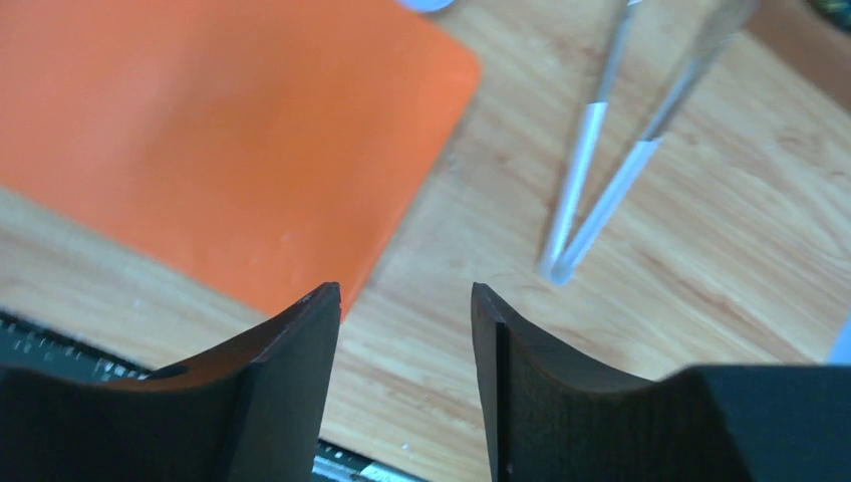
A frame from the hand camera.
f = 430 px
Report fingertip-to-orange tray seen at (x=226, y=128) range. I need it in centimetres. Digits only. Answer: 15.8
